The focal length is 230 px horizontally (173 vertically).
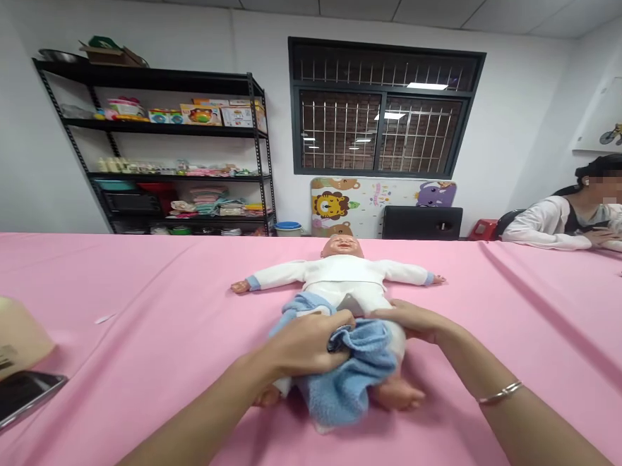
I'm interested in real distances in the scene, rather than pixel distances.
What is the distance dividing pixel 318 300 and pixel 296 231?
2102 mm

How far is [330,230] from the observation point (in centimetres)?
244.2

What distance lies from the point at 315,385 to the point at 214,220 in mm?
2486

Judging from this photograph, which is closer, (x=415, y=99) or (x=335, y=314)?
(x=335, y=314)

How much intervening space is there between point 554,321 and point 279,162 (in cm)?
234.0

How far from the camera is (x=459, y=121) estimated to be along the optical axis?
2032 mm

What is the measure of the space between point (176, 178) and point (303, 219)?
4.189 feet

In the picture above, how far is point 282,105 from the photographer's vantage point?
6.891 ft

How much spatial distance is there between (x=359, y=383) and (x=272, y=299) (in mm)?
301

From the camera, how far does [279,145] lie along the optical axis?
7.331 ft

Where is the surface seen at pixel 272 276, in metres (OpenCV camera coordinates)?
(-0.084, 0.131, 0.527)

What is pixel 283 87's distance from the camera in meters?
2.031

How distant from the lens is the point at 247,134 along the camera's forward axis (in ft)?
6.433

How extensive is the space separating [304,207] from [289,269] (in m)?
1.889

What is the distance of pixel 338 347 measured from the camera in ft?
0.835

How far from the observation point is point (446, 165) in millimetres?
2272

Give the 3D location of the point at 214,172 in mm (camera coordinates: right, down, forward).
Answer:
(-867, -736, 2228)

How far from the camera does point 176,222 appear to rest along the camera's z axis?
2.628 metres

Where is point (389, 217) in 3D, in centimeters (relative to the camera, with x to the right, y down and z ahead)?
(84.2, -21.3, 230.6)
